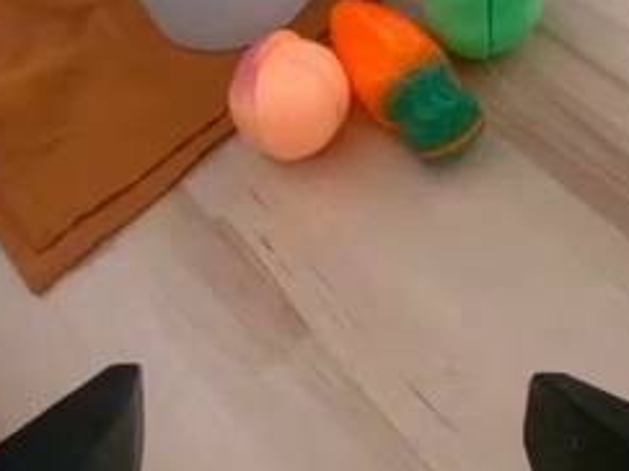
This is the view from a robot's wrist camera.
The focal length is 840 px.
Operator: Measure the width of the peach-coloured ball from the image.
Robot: approx. 4.9 centimetres
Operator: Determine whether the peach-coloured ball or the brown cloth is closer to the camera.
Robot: the peach-coloured ball
